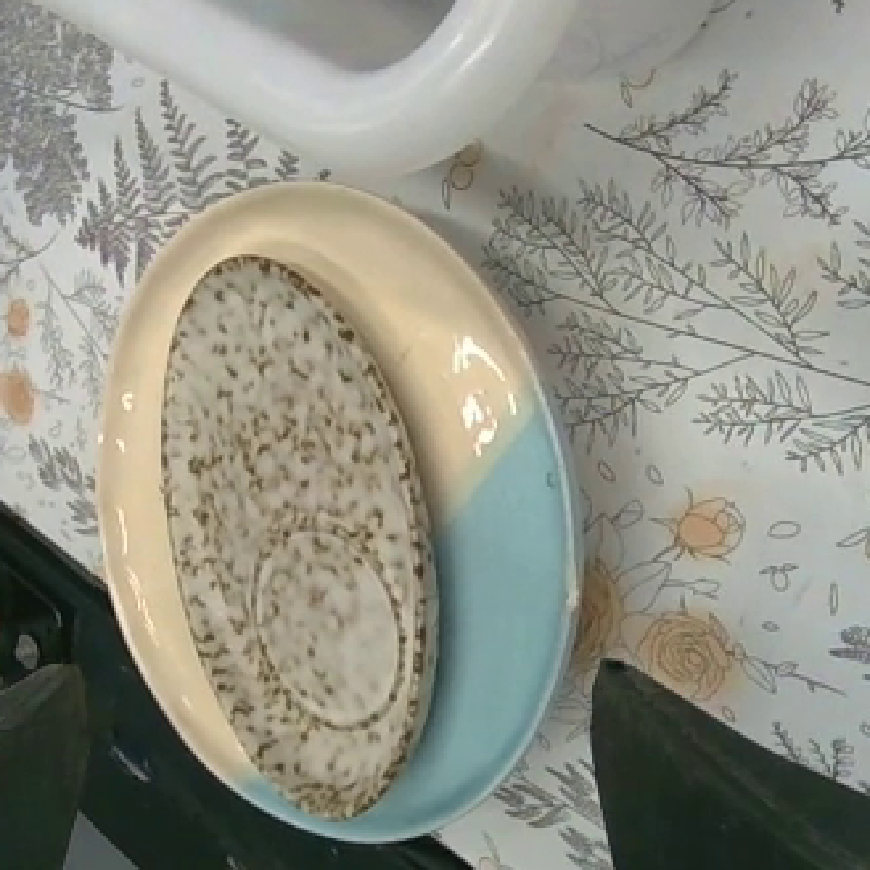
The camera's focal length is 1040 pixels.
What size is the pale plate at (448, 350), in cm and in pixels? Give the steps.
Real size ≈ 20.0 cm
Opposite edges: (303, 185), (374, 843)
Size in pixels = √((374 - 303)² + (843 - 185)²) = 662 px
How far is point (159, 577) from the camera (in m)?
0.385
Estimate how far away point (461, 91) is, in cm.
17.6
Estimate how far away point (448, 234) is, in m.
0.332
